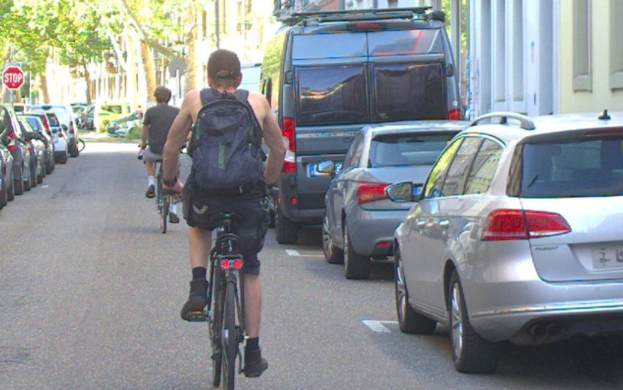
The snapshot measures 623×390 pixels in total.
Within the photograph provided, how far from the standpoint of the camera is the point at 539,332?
14579 millimetres

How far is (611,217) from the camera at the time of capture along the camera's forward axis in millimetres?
14471

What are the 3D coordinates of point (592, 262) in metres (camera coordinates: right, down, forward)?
(1.54, 0.36, 14.47)

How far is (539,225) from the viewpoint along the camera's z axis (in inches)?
559

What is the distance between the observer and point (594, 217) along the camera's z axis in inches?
571

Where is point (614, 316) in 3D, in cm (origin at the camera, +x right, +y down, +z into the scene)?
(164, 65, 1433)

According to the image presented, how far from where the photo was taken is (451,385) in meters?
14.8

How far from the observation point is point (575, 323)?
14681 mm

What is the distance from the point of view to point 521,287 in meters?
14.6

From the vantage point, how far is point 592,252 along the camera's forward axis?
47.4 ft

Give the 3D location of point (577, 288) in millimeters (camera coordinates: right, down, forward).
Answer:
(1453, 505, 14402)

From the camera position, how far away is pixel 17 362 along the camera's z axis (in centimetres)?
1537
